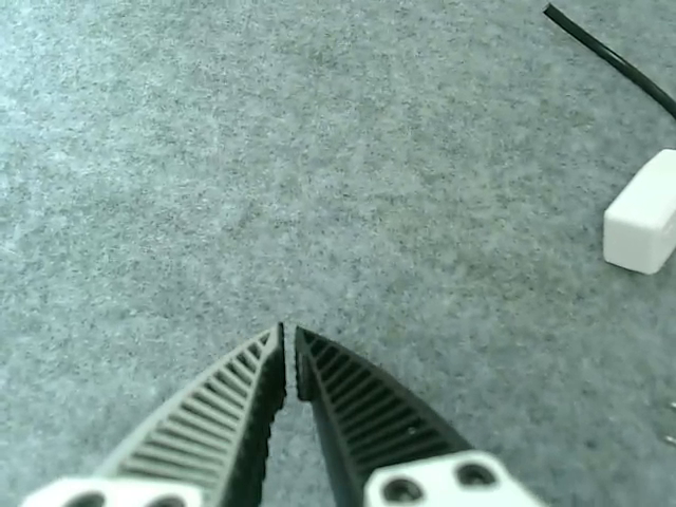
distant one of the spot at x=373, y=406, the spot at x=409, y=295 = The spot at x=409, y=295
the spot at x=583, y=214 z distance from camera = 195 millimetres
the spot at x=615, y=423 z distance from camera = 171 millimetres
the spot at x=248, y=262 z distance from camera = 188 millimetres
estimated 3D distance, the spot at x=615, y=423 to the spot at x=248, y=262 = 146 millimetres
the spot at x=387, y=168 depth (from camera) = 203 millimetres
range the spot at x=590, y=265 to the spot at x=583, y=214 = 22 millimetres
sensor-to-spot at x=590, y=265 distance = 188 millimetres
